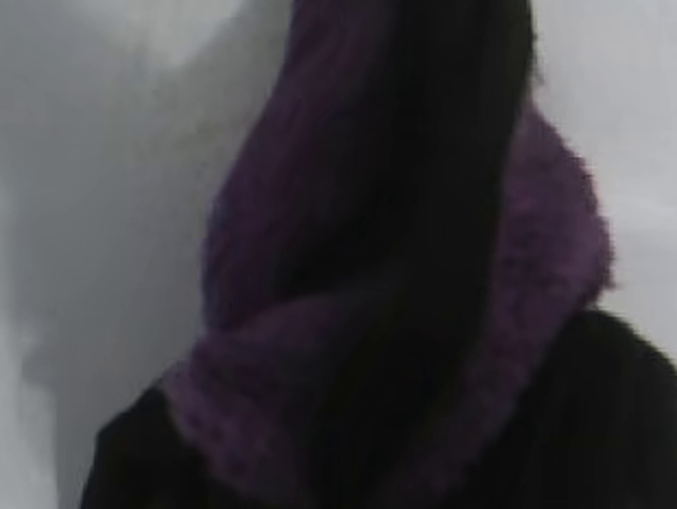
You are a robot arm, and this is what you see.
How much distance separates the camera from the spot at pixel (328, 490), in centimetres? about 10.0 cm
How much distance separates the camera from the spot at pixel (409, 55), in centimetres? about 12.1 cm
How much distance separates the camera from the spot at pixel (92, 265), in centimetres? about 15.8 cm
How much distance separates the camera from the spot at pixel (461, 263), in centimetres? about 11.0 cm
How much distance separates the camera from the spot at pixel (7, 73), in centimetres? about 15.2 cm
How much distance separates the camera from the spot at pixel (75, 138), in centimetres? about 15.4 cm
